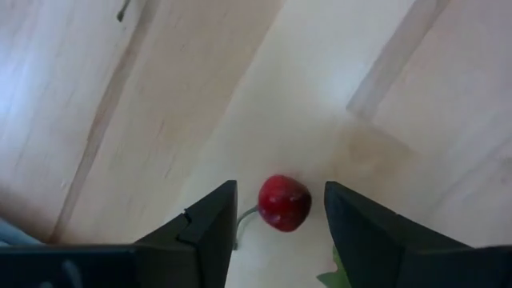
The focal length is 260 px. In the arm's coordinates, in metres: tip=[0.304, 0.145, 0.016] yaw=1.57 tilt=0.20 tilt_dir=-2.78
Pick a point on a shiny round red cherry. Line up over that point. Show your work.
Shiny round red cherry: pixel (283, 202)
Spot straight below the gripper: (282, 191)
Offset right in the image ≈ 0.000 m
Offset up in the image ≈ -0.003 m
Image right, in the arm's axes = (cos(yaw), sin(yaw)) = (cos(1.57), sin(1.57)) = (0.001, 1.000)
Image up, in the arm's axes = (-sin(yaw), cos(yaw)) = (-1.000, 0.001)
Move = offset right × image right + offset up × image up = 0.000 × (0.001, 1.000) + (-0.003) × (-1.000, 0.001) = (0.003, 0.000) m
Target = tip + move = (0.304, 0.145) + (0.003, 0.000) = (0.307, 0.145) m
Length of the move = √(0.003² + 0.000²) = 0.003 m
Lined up before the move (within 0.02 m)? 0.003 < 0.02, so yes
